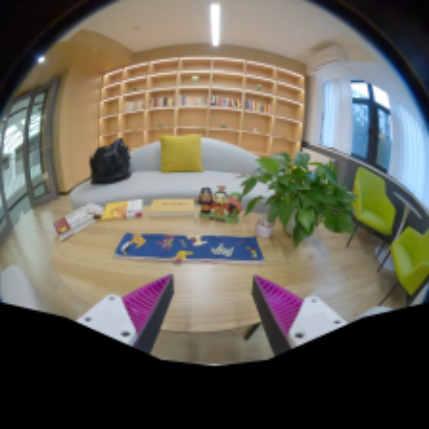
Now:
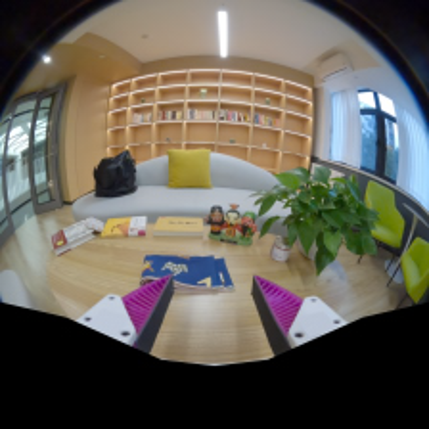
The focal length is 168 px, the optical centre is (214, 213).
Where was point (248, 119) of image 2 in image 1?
[239, 105]
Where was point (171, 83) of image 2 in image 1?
[163, 71]
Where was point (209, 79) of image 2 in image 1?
[201, 66]
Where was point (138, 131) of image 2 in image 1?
[131, 118]
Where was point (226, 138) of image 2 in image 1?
[218, 123]
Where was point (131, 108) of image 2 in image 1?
[123, 96]
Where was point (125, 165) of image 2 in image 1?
[119, 153]
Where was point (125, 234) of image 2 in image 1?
[123, 216]
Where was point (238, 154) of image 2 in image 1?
[229, 138]
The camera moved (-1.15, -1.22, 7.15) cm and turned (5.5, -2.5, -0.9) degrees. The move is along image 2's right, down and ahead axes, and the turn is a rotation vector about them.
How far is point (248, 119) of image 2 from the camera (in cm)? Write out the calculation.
In image 1: (239, 105)
Lens distortion: too large to triangulate
Depth by eye ≈ 260.8 cm
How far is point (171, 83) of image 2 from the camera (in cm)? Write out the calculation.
In image 1: (163, 71)
Lens distortion: too large to triangulate
Depth by eye ≈ 222.3 cm
